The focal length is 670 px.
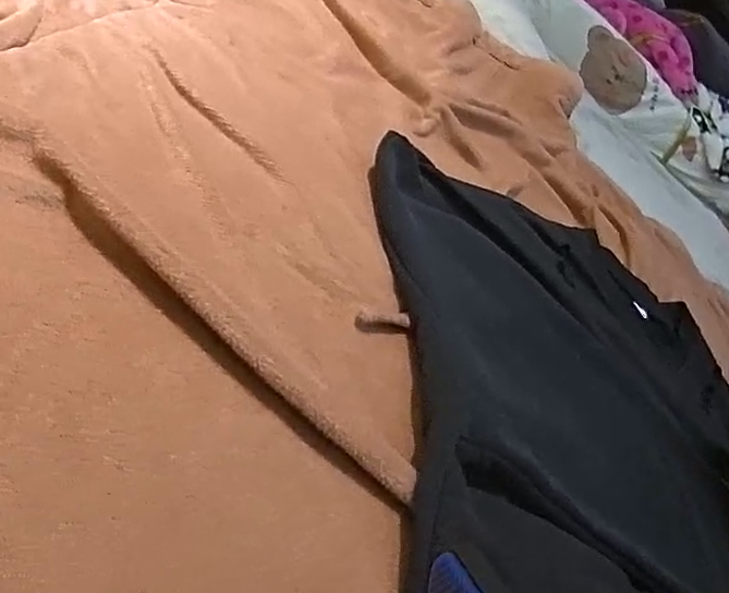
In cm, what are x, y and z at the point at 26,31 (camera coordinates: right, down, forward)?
(-16.2, -14.1, 29.1)

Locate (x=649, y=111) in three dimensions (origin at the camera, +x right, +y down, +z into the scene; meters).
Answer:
(0.729, -0.459, 1.524)

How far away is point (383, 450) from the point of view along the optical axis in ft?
0.790

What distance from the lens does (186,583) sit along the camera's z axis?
0.525 ft

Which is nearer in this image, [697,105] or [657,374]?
[657,374]

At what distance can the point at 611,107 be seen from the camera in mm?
1531

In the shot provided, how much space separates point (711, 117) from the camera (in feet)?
5.092

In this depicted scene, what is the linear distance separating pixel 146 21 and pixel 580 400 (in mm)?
353

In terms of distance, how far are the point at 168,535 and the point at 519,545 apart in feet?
0.486

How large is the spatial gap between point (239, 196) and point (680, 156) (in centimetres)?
157.5

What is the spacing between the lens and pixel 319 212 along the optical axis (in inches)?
13.64

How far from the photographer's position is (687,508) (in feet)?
1.352

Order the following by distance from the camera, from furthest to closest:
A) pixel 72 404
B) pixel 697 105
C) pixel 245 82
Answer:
1. pixel 697 105
2. pixel 245 82
3. pixel 72 404

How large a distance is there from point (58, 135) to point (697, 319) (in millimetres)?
719

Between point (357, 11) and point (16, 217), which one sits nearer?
point (16, 217)

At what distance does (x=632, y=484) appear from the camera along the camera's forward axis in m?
0.368

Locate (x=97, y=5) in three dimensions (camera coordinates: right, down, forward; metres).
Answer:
(-0.154, -0.185, 0.364)

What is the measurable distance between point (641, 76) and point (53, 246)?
1599 mm

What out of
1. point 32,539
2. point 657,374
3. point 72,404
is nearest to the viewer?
point 32,539

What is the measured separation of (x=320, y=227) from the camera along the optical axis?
0.335 meters

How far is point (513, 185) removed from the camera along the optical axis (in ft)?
1.829

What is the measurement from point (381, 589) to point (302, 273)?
14.4 centimetres
